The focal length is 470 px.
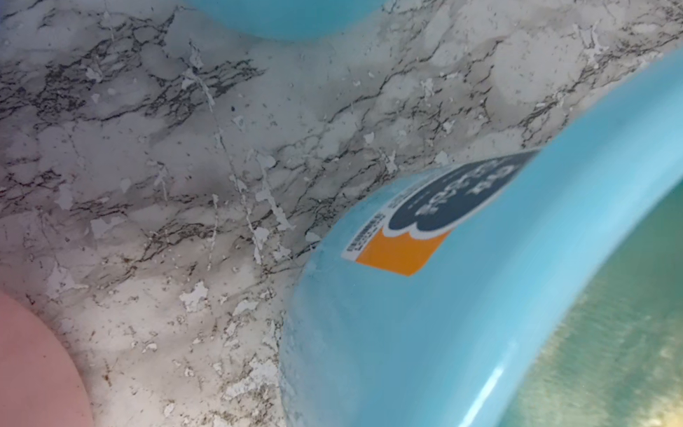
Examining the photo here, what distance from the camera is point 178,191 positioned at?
0.26 m

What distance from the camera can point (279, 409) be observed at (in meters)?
0.25

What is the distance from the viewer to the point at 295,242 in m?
0.27

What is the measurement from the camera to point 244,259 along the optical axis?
26.0 centimetres

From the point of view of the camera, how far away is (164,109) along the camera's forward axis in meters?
0.26

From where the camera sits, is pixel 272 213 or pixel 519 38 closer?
pixel 272 213

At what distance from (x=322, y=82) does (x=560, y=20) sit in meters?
0.16

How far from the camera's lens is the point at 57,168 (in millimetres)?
251

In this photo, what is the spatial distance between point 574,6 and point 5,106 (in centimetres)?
33.8

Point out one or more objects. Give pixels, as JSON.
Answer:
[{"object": "sticker", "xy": [424, 220]}]

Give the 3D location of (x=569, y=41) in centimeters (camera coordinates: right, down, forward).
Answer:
(14.5, -10.2, 30.9)

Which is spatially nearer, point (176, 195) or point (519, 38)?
point (176, 195)

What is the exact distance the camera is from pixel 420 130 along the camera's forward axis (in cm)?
28.5

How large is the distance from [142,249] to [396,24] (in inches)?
7.49

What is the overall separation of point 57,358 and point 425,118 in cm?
22.6

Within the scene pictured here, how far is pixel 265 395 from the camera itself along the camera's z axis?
0.25 m

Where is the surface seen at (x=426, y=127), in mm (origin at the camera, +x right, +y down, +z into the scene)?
(51, -47, 286)
